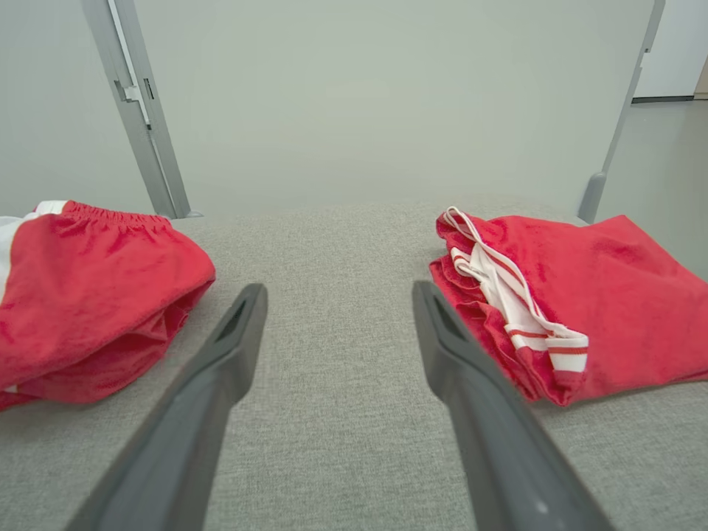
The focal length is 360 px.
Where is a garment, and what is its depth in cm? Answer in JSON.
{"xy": [55, 297], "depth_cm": 18.8}
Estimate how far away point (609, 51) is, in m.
0.702
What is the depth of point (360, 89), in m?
0.690
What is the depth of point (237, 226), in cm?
41.6
